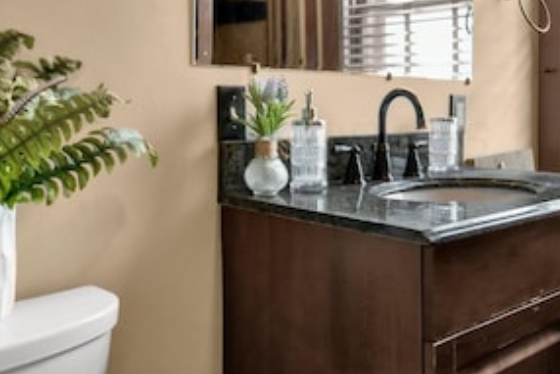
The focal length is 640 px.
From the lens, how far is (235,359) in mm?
1329

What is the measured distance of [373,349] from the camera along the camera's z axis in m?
1.01

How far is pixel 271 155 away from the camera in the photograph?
4.11ft

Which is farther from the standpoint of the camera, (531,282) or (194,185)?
(194,185)

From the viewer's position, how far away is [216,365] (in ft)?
4.45

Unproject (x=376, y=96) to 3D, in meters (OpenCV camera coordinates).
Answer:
(0.25, -0.23, 1.59)

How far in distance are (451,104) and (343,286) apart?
0.90m

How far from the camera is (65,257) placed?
116 cm

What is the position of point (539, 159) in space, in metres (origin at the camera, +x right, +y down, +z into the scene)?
(0.88, -0.09, 2.08)

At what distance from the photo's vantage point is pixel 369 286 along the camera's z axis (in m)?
1.01

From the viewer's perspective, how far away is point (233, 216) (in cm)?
130

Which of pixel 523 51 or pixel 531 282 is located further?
pixel 523 51

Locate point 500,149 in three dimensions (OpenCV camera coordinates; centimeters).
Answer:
(69, -12, 194)

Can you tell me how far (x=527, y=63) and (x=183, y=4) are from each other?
1.26 metres

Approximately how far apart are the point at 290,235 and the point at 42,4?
1.87 ft

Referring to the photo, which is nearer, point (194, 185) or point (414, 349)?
point (414, 349)

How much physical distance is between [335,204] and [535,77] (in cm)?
124

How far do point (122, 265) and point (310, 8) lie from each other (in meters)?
0.69

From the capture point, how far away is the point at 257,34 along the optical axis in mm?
1351

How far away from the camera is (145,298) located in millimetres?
1256

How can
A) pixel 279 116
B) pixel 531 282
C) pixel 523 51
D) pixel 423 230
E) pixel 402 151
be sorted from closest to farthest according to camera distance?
pixel 423 230
pixel 531 282
pixel 279 116
pixel 402 151
pixel 523 51

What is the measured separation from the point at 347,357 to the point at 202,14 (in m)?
0.70

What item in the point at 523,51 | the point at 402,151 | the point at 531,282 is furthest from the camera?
the point at 523,51
